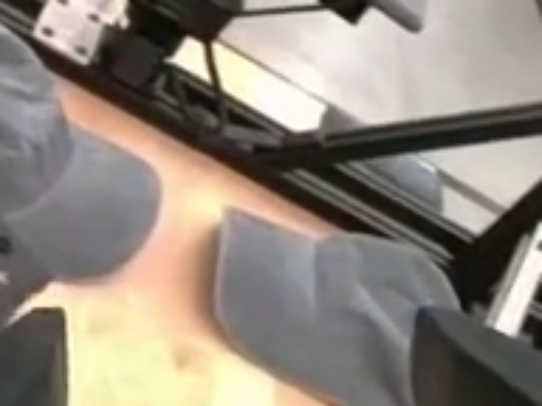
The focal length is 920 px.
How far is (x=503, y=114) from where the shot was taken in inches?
29.72

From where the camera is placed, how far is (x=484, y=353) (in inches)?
3.69

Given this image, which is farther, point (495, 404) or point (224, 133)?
point (224, 133)

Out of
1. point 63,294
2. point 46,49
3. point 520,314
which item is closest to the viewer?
point 63,294

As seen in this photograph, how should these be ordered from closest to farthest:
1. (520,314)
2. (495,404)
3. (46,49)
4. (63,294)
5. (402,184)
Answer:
1. (495,404)
2. (63,294)
3. (46,49)
4. (520,314)
5. (402,184)

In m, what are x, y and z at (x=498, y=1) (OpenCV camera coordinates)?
(1.081, -0.978, 4.567)

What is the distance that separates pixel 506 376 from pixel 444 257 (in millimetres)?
803

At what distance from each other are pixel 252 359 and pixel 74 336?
137mm

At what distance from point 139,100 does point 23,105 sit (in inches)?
6.77

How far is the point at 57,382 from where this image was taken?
9.4 centimetres

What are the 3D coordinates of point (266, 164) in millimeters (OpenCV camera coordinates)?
(-6, -33, 791)

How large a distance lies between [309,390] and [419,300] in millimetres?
118

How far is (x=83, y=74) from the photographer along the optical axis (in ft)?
2.390

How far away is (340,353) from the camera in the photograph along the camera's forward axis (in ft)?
2.153

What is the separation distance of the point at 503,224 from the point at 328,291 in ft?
0.763

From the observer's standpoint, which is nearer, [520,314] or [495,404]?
[495,404]

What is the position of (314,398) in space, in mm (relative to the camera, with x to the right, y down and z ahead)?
(29, 138, 657)

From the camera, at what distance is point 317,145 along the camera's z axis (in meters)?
0.788

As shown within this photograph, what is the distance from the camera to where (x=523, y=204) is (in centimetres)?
81.3

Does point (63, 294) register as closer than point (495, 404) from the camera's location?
No

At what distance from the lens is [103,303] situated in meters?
0.599

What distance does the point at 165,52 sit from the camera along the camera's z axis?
2.436 ft

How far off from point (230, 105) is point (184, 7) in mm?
138
